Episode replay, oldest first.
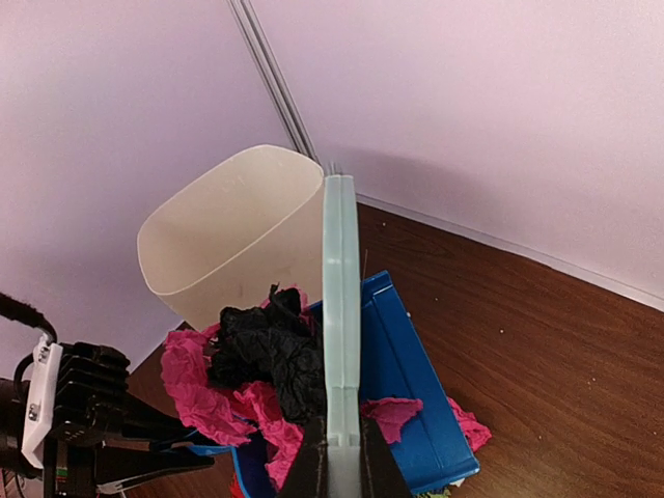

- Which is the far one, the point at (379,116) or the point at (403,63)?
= point at (379,116)
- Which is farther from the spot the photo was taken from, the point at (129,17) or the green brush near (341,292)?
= point at (129,17)
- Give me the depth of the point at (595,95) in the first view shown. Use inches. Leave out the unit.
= 11.5
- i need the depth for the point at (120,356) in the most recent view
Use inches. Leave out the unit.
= 4.5
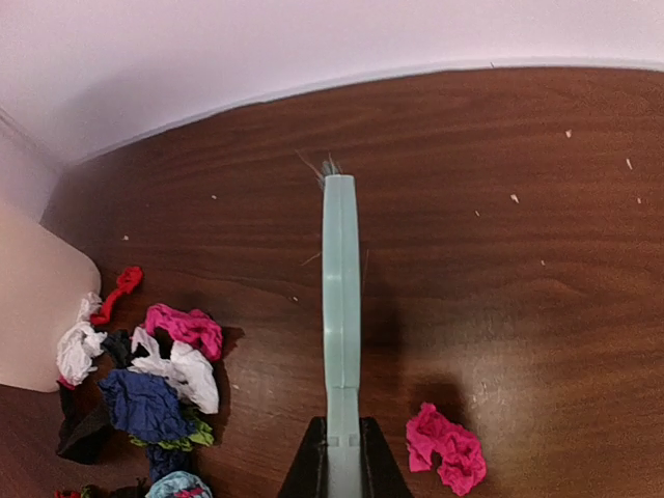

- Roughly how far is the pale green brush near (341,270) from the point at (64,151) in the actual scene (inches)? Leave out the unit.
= 29.5
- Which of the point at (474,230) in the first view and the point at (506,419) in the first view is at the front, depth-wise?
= point at (506,419) in the first view
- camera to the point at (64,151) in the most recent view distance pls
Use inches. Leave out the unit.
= 21.7
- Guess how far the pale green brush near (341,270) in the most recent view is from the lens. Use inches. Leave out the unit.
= 3.6
